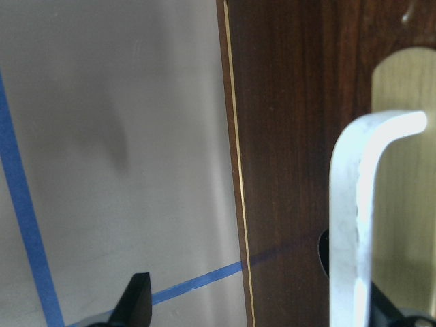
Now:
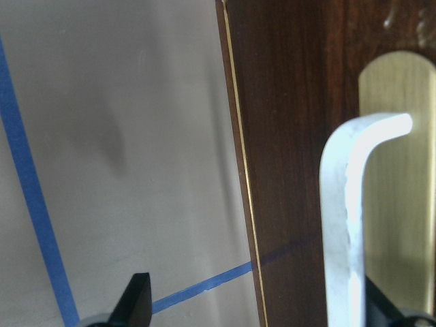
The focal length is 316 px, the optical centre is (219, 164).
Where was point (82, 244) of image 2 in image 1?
[67, 237]
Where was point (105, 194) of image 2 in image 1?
[93, 186]
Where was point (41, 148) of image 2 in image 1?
[28, 136]
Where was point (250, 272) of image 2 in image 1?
[239, 271]
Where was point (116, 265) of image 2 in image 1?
[101, 260]
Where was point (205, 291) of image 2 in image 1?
[193, 289]
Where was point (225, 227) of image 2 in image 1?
[216, 225]
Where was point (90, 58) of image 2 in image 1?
[82, 45]
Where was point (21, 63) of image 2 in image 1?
[9, 45]
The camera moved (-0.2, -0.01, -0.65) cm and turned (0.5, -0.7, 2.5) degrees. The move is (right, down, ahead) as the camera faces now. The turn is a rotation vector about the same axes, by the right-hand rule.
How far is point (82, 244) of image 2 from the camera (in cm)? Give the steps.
In image 1: (67, 237)
Lens distortion: small
With the camera's turn undone = (67, 237) rotated by (-0.5, 0.7, -2.5) degrees = (75, 246)
Parallax in x = 75 − 82 = -7 px, too small to triangulate
Depth by eye ≈ 21.8 cm
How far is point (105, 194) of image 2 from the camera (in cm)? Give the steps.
In image 1: (93, 186)
Lens distortion: small
With the camera's turn undone = (93, 186) rotated by (-0.5, 0.7, -2.5) degrees = (98, 194)
Parallax in x = 98 − 105 = -7 px, too small to triangulate
Depth by eye ≈ 22.1 cm
